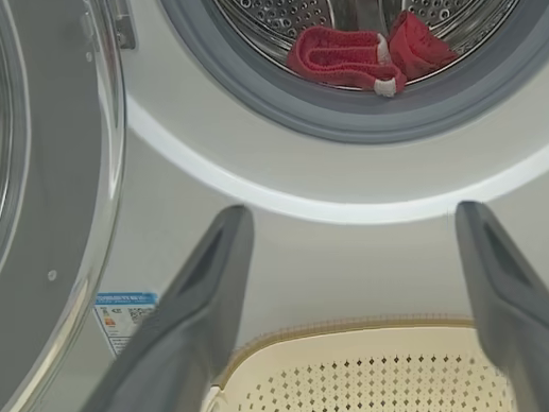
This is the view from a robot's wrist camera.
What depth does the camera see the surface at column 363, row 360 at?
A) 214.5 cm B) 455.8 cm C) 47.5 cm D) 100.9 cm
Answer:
C
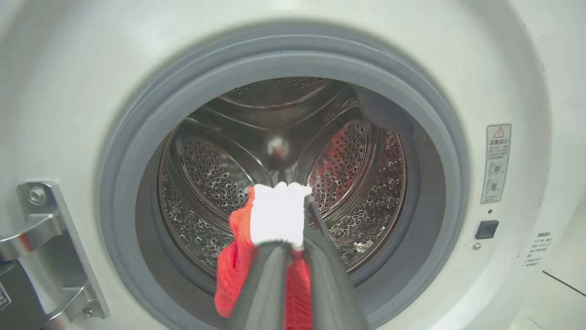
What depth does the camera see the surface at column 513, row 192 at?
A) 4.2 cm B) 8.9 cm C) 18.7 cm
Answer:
C
